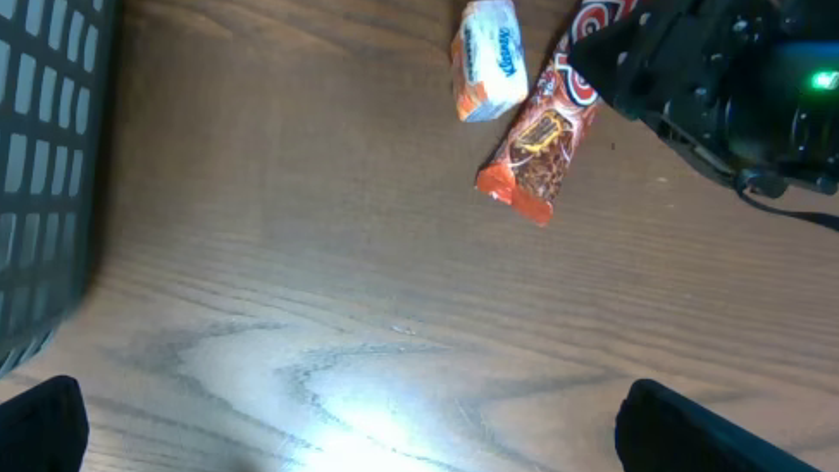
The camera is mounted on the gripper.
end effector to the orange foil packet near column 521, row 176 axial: 26.0 cm
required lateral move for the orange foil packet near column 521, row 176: Right
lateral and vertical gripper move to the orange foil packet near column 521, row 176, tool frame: 11.1 cm right, 6.4 cm down
